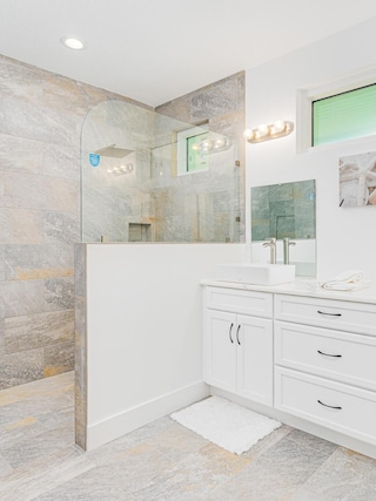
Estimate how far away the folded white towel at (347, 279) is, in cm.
227.3
